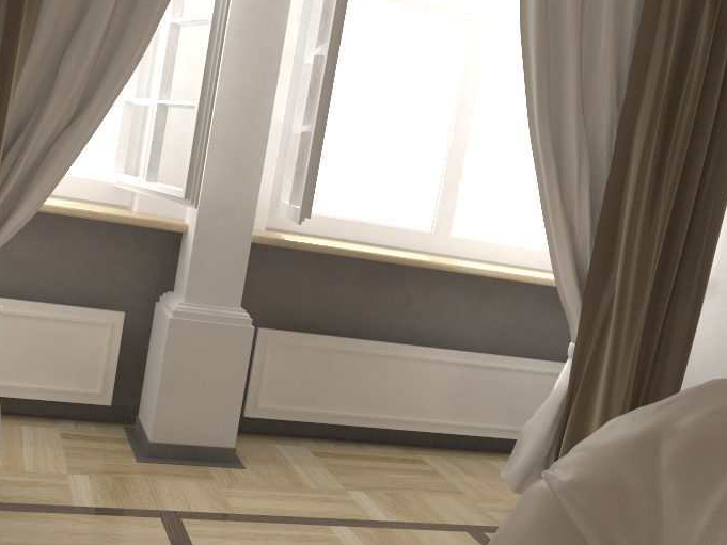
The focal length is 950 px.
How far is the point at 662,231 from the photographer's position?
3371 millimetres

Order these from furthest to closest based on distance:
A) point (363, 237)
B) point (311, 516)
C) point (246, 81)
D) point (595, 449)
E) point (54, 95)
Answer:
point (363, 237) > point (246, 81) > point (311, 516) > point (54, 95) > point (595, 449)

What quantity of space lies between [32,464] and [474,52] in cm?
237

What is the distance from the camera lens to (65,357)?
3332 millimetres

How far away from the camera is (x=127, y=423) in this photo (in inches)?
139

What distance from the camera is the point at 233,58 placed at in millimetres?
3135

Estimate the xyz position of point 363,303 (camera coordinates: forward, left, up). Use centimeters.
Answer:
(383, 0, -13)

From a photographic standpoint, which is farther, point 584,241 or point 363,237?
point 363,237

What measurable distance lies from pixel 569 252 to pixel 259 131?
3.72 ft

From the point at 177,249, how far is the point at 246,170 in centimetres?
51

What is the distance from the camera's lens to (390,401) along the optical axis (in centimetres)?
382

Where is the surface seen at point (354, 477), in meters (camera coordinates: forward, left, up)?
(3.42, 0.03, -0.74)

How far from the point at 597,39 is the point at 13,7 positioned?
6.11 ft

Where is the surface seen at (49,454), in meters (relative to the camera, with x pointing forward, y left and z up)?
(3.04, 1.03, -0.60)

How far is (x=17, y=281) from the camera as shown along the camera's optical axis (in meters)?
3.34

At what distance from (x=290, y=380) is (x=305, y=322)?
9.7 inches

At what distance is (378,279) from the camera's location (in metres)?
3.84

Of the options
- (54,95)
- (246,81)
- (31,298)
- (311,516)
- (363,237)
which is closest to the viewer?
(54,95)

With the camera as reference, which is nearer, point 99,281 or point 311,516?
point 311,516

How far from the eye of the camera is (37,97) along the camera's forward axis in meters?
2.64

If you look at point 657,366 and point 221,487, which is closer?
point 221,487

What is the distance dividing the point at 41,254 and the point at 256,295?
82 cm

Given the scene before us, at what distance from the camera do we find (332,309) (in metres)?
3.79
